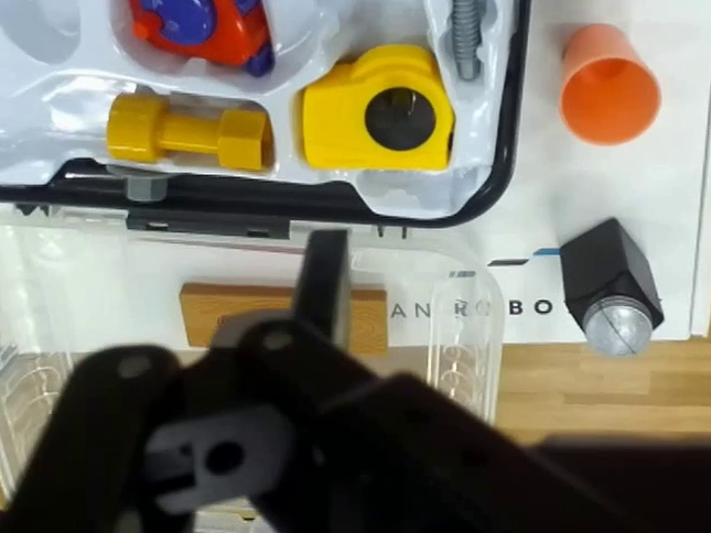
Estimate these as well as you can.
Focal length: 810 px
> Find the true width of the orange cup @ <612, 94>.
1.6 in
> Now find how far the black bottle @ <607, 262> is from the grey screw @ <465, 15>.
5.8 in
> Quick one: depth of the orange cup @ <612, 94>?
13.3 in
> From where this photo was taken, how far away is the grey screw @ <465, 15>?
12.4 in
